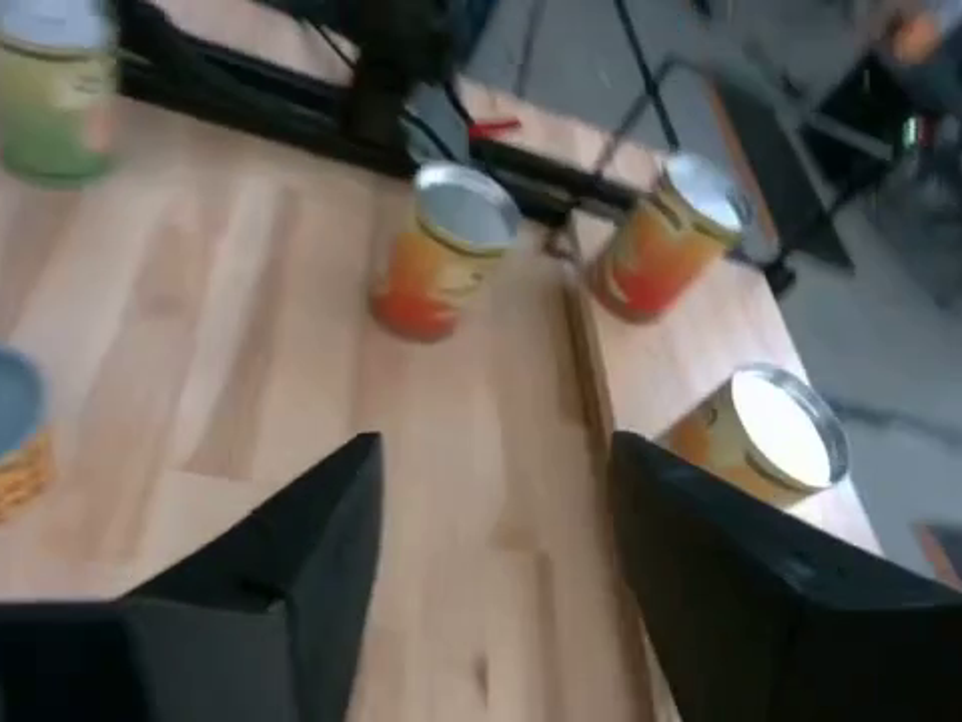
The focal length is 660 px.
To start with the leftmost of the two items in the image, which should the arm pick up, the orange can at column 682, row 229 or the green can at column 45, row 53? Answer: The green can
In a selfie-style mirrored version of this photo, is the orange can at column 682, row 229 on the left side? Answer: Yes
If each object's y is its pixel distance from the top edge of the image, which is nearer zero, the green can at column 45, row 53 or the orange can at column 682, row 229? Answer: The green can
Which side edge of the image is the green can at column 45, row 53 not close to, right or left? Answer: Right
